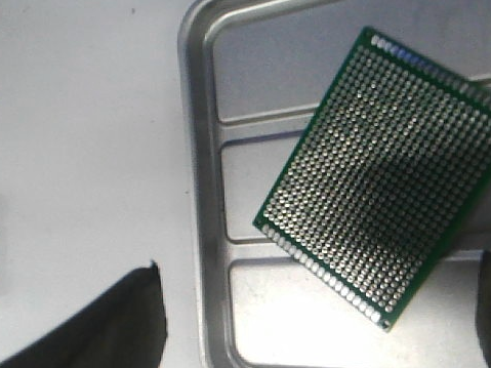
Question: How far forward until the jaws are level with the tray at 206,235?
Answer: 2.8 inches

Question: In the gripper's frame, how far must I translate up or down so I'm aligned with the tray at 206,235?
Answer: Down: 0.9 inches

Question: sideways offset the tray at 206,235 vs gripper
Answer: Left: 1.7 inches

